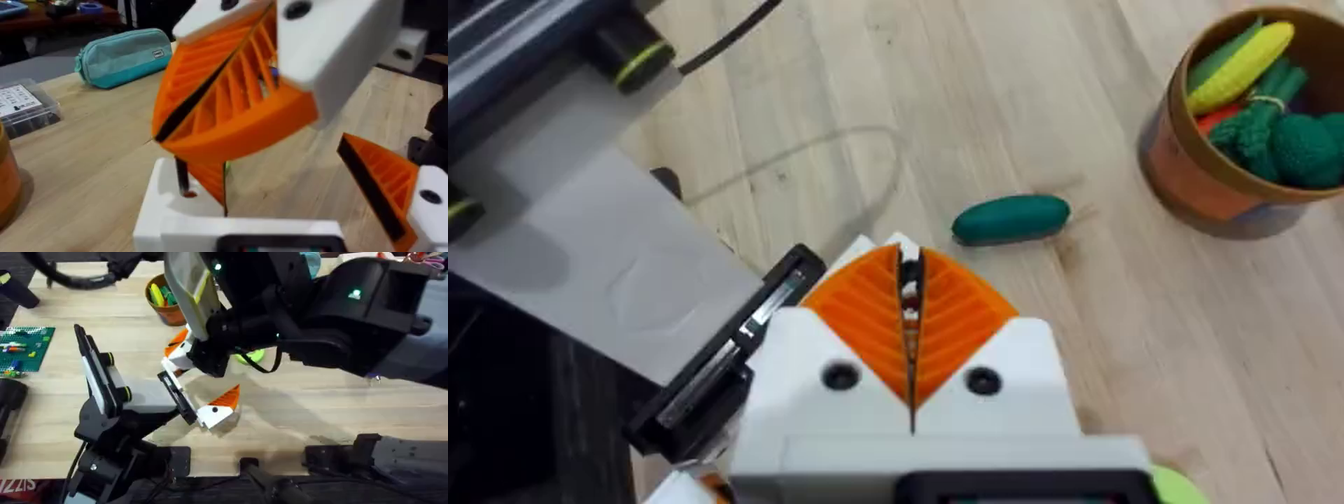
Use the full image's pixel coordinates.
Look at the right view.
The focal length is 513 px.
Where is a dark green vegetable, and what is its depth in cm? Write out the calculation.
Location: (1011, 218)
Edges: (952, 226), (1071, 212)
Span in the image = sqrt((1071 - 952)**2 + (226 - 212)**2) = 120 px
True span ~ 9.2 cm
Depth = focal length * true span / span in the image = 513 * 9.2 / 120 = 39.3 cm
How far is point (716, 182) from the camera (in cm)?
45.2
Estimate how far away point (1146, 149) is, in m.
0.436
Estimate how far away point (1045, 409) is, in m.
0.109
